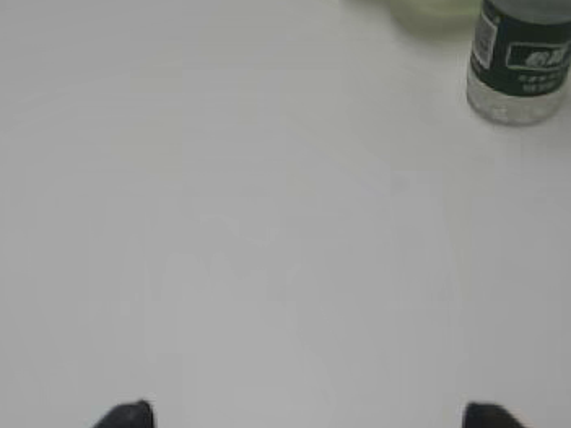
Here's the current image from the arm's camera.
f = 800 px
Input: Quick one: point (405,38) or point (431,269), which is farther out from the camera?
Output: Point (405,38).
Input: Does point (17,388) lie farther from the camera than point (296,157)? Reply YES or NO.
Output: NO.
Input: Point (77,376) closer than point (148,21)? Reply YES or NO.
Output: YES.
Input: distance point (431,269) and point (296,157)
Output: 11.2 cm.
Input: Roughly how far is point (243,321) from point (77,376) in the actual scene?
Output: 8.8 cm.
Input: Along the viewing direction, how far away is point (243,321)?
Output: 41.7 cm.
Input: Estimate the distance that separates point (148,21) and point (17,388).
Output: 28.5 cm.
